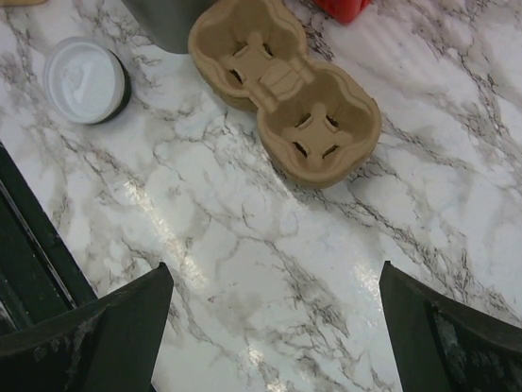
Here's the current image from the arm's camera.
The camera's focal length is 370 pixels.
Where is the round white plastic lid located at <84, 80> left-right relative to the gripper fingers, and how far?

Roughly 228 mm to the left for the round white plastic lid located at <84, 80>.

Compute the distance along the gripper's forward axis from the finger tips to the round white plastic lid located at <84, 80>.

Still 324 mm.

